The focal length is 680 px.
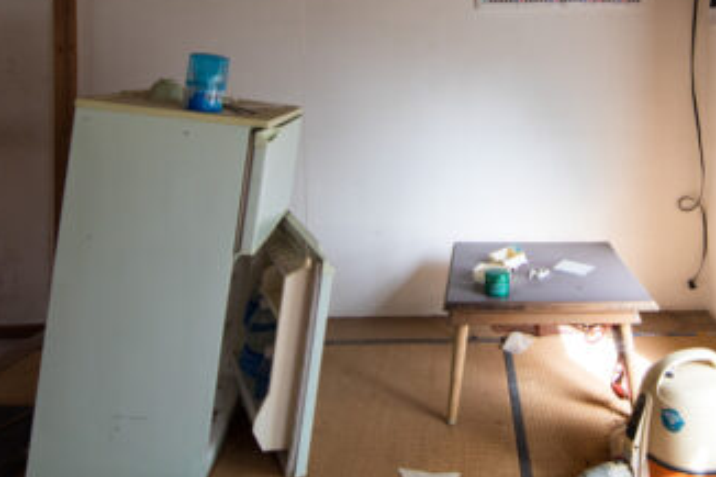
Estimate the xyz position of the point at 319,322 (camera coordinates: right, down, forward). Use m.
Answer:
(-0.10, 0.24, 2.17)

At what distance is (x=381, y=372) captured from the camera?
302 cm

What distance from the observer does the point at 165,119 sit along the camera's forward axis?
2014 millimetres

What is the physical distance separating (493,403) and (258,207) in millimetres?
1233

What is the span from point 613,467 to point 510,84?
6.41ft

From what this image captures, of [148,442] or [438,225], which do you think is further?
[438,225]

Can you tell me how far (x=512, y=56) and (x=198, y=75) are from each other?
1777mm

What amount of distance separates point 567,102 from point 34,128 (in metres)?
2.69

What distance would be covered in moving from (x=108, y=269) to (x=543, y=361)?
1810 millimetres

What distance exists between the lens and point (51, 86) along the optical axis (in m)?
3.56

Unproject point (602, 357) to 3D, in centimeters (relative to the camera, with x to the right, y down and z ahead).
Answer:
(109, 51, 297)

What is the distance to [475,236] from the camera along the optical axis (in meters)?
3.51

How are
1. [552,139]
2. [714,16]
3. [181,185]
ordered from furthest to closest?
[552,139] → [714,16] → [181,185]

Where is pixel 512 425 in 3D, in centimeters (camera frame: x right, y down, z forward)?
(57, 65, 248)

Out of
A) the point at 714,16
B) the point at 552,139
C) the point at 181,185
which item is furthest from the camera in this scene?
the point at 552,139

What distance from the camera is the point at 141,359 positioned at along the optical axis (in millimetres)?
2139

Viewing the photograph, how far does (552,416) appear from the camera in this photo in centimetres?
251

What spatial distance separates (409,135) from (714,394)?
6.64ft

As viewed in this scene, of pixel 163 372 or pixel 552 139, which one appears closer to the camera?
pixel 163 372

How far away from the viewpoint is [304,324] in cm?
222

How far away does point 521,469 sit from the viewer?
7.28 ft

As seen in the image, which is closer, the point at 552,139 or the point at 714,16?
the point at 714,16

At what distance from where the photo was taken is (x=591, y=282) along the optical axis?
2.48 meters
